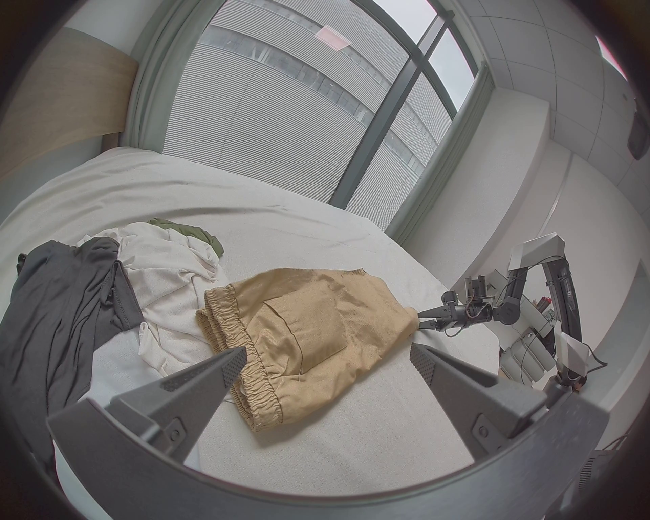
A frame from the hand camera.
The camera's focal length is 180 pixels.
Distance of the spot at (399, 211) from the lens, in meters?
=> 1.74 m
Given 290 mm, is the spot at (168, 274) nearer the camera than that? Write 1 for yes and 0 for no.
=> 1
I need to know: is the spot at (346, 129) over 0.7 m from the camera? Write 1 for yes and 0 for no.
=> 1
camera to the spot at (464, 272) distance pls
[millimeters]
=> 1542 mm
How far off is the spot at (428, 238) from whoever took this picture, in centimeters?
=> 185 cm
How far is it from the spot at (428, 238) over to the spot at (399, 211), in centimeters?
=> 50 cm
